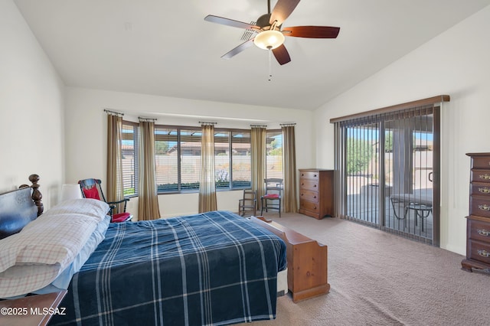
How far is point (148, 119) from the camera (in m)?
4.570
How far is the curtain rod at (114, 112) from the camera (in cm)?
399.9
